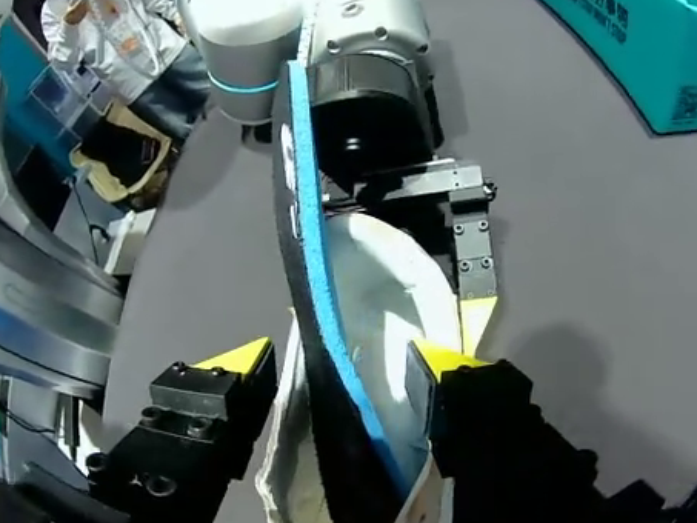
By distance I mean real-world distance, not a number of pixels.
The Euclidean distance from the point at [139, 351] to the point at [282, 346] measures 19.6cm.
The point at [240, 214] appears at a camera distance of 33.3cm.
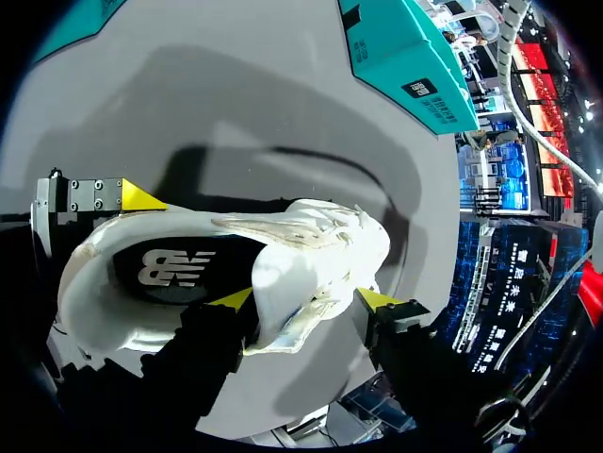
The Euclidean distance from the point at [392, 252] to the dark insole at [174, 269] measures 31.9cm.
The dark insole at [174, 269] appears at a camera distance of 11.5cm.
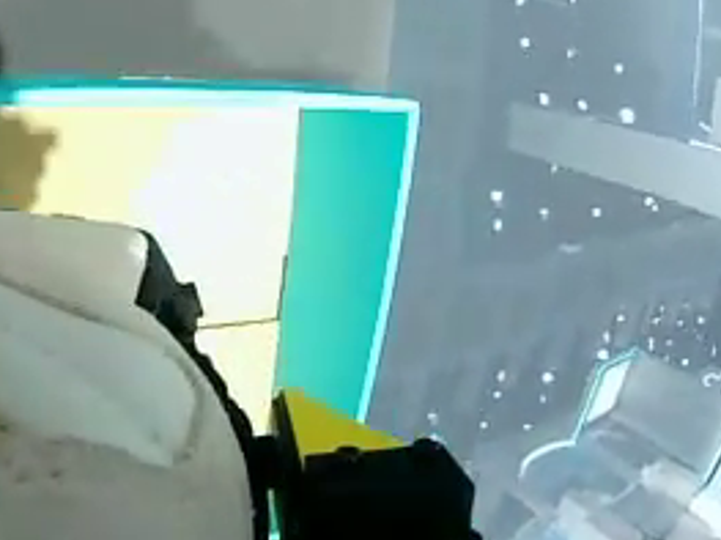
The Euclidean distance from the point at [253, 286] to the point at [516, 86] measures 36.5cm.
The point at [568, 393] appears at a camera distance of 94.8cm.
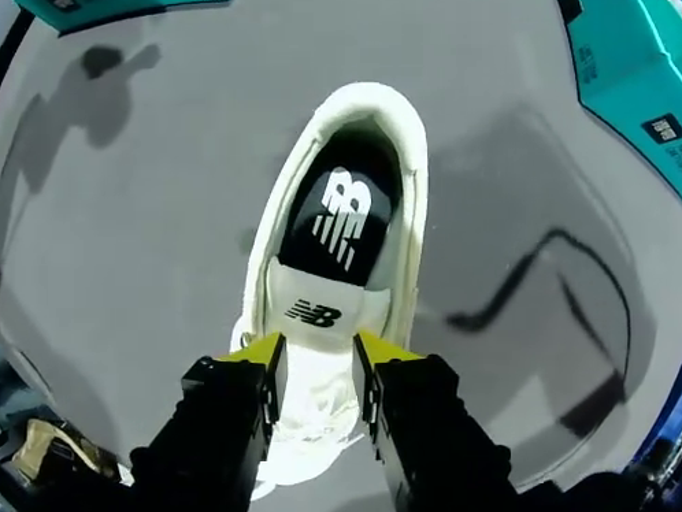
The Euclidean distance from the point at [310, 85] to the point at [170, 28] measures 19.1cm.
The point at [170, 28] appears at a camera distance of 20.1cm.
